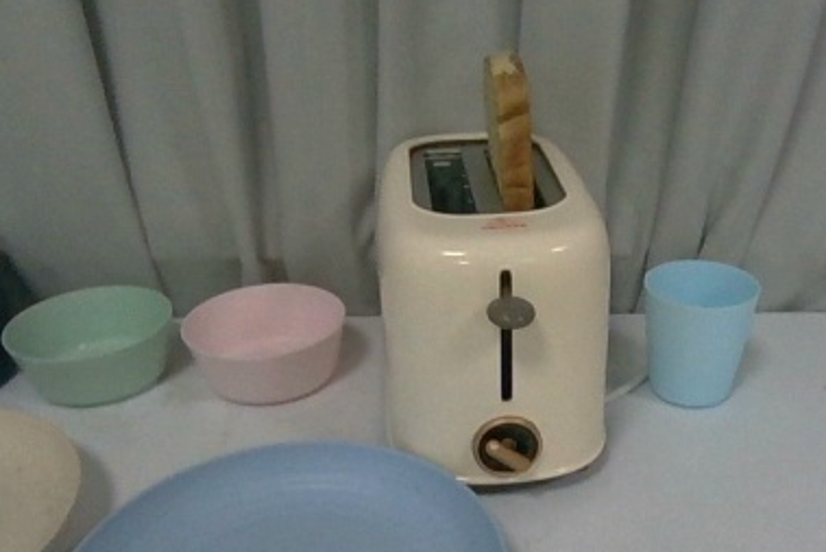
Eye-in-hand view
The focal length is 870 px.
<question>Tell me the actual length of the light blue cup near (687, 304). (Unit: centimetres) Reply in plain English.</question>
<answer>10.4 cm, roughly.</answer>
<question>Would the light blue cup near (687, 304) go between two walls 10 cm apart?</question>
<answer>Yes</answer>
<question>Find the true width of the green bowl near (88, 324). (Unit: centimetres) Reply in plain English.</question>
<answer>I'd say 11.3 cm.</answer>
<question>From where this photo was taken, how far away is the light blue cup near (687, 304)? (Unit: centimetres) Reply in plain English.</question>
<answer>Close to 55.8 cm.</answer>
<question>camera to the pink bowl near (247, 363) distance pls
(Unit: centimetres) Reply in plain English.</question>
<answer>Estimated at 59.1 cm.</answer>
<question>What distance separates the green bowl near (88, 324) from the camera? (Unit: centimetres) Reply in plain English.</question>
<answer>I'd estimate 67.5 cm.</answer>
